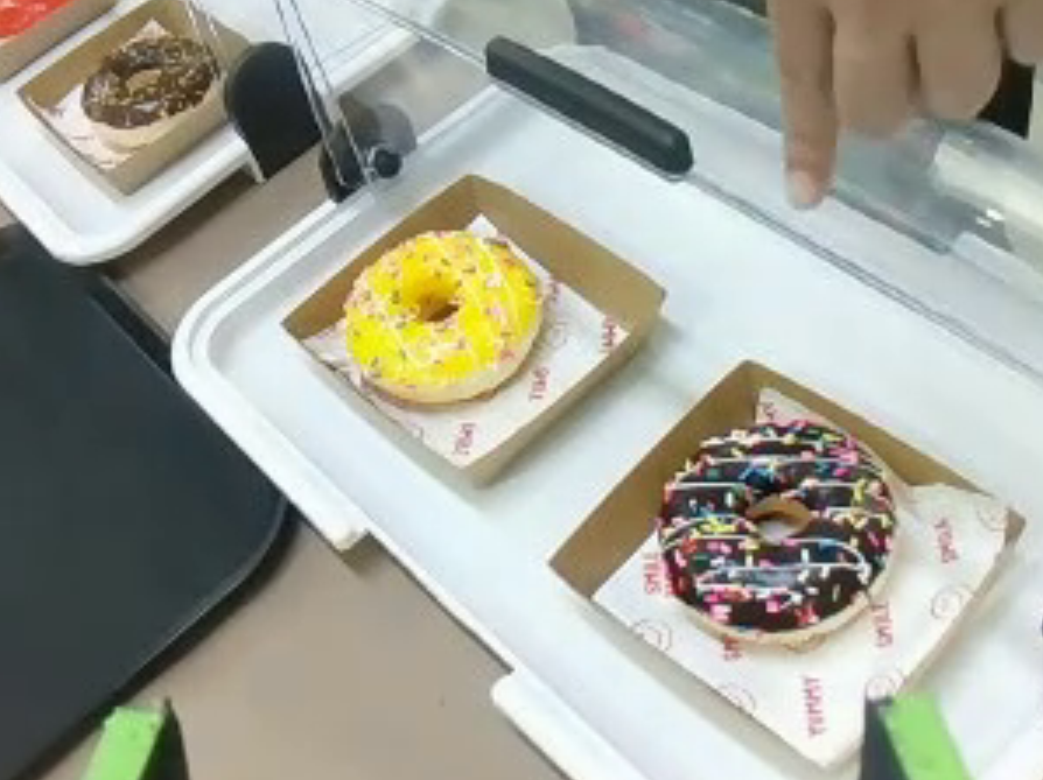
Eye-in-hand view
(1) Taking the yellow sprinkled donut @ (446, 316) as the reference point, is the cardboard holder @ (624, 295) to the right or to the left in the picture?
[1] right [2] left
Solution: 1
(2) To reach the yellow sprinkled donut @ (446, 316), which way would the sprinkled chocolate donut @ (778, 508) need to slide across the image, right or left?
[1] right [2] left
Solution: 2
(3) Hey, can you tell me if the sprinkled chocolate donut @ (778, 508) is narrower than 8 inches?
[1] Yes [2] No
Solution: 1
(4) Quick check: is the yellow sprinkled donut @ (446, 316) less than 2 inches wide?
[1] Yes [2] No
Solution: 2
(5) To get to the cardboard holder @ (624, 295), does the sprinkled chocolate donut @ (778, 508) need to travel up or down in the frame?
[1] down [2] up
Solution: 2
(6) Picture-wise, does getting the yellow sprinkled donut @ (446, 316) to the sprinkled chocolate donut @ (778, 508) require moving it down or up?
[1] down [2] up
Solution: 1
